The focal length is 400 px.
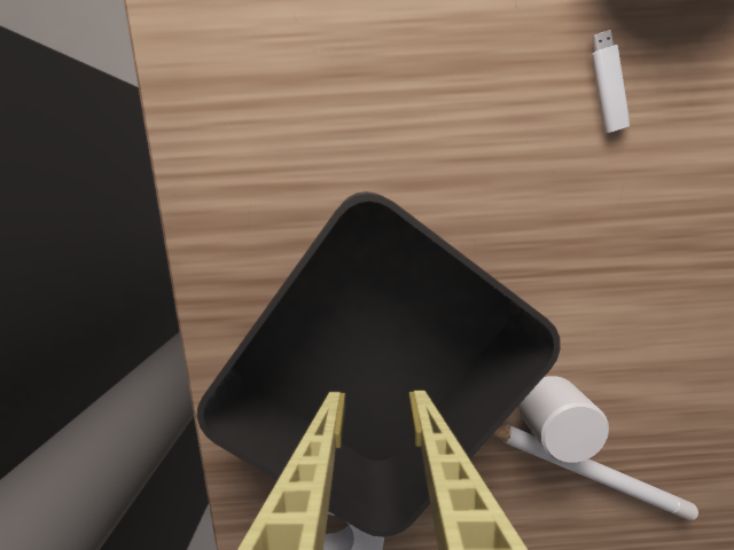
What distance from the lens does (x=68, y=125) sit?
57.7cm

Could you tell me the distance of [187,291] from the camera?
20.2 centimetres

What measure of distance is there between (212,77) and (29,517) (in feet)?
0.973

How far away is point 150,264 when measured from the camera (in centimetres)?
78.0

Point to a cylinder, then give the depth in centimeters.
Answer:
(564, 421), 19.0 centimeters

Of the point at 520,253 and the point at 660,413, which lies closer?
the point at 520,253

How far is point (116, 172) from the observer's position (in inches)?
27.01

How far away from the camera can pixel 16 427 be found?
1.521 ft

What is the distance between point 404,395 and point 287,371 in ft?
0.209

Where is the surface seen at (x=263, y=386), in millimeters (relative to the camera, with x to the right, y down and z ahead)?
(-55, 59, 211)

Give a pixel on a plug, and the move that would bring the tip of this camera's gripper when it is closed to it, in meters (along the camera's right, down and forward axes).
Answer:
[609, 83], offset (0.106, -0.132, 0.033)

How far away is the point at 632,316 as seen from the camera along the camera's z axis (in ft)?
0.693

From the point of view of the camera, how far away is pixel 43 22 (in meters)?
0.996

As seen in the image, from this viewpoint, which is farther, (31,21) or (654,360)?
(31,21)

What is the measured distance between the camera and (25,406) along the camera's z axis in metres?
0.478

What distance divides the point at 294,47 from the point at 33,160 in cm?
51.8

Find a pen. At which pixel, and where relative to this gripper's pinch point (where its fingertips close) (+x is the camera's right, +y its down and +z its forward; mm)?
(602, 474), offset (127, 65, 74)

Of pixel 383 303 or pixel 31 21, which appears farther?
pixel 31 21

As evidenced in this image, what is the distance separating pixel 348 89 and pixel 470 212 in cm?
8.2

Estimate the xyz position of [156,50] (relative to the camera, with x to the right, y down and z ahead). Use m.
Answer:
(-0.094, -0.100, 0.178)

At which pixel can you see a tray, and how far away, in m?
(376,351), 0.209 m
